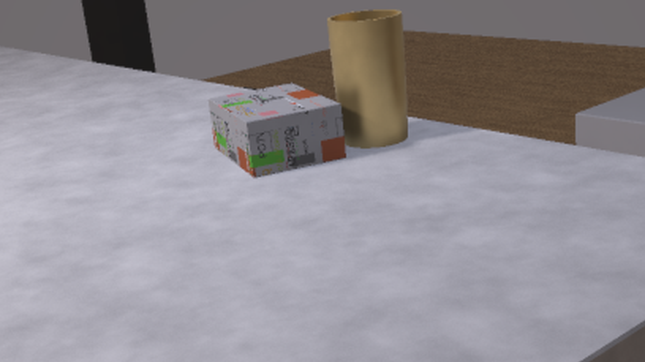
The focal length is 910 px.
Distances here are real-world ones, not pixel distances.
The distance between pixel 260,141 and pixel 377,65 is 150 mm.
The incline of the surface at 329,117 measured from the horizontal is 90 deg.
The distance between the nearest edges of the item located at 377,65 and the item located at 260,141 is 17 mm.
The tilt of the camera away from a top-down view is 72 deg.
